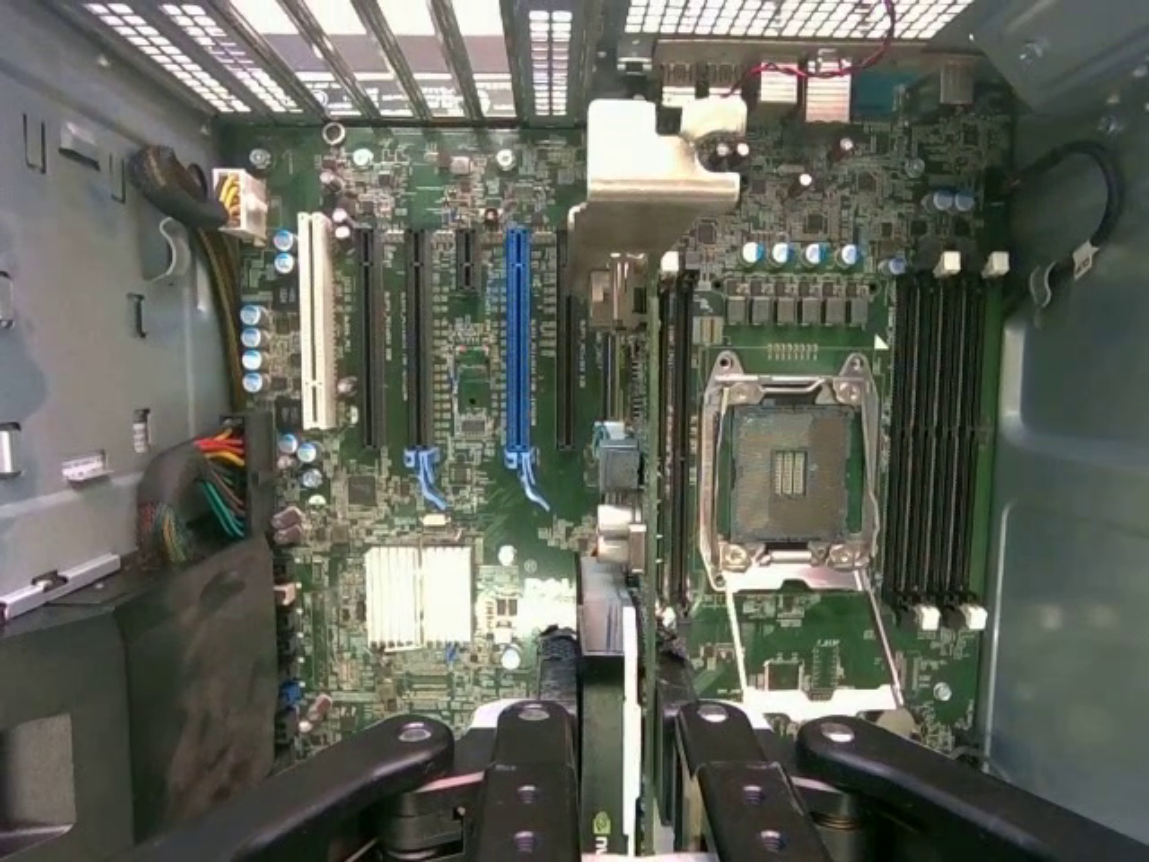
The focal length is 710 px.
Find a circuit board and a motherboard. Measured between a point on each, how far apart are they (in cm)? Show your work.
Circuit board: at (444, 187), depth ≈ 29.0 cm
Motherboard: at (460, 413), depth ≈ 29.8 cm
Difference across the image ≈ 9.3 cm
Depth difference = 29.8 − 29.0 = 0.8 cm
Straight-line distance = √(difference across the image² + depth difference²) = √(9.3² + 0.8²) = 9.3 cm
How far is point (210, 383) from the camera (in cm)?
28.1
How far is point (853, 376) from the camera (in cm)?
30.0
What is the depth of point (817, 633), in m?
0.312
